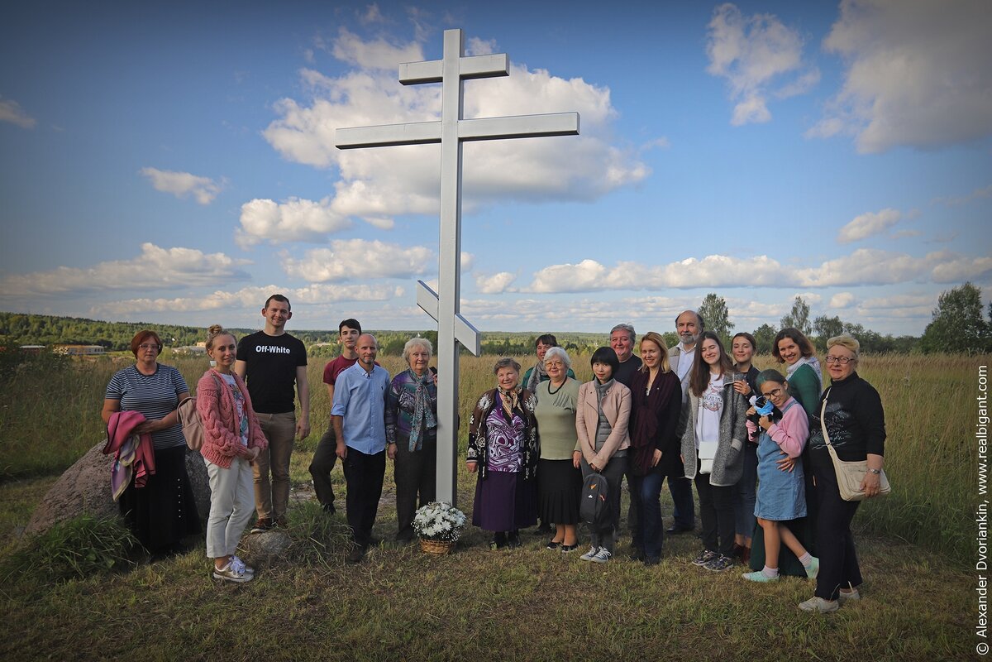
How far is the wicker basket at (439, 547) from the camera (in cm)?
529.3
